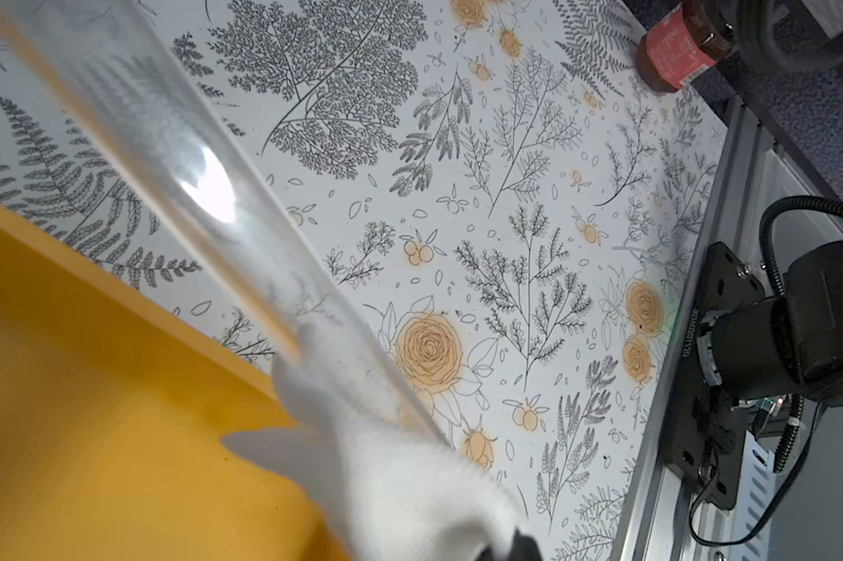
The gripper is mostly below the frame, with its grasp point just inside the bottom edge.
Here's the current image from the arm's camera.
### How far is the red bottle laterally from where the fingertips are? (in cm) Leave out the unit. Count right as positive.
16.3

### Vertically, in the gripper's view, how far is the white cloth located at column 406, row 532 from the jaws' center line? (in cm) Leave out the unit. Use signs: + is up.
0.4

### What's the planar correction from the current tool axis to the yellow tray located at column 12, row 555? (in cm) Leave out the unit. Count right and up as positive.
-15.7, -7.0

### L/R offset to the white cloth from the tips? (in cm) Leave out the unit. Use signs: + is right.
-1.6

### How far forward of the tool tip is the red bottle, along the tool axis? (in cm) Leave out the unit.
41.2

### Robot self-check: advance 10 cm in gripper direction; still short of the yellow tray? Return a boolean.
False

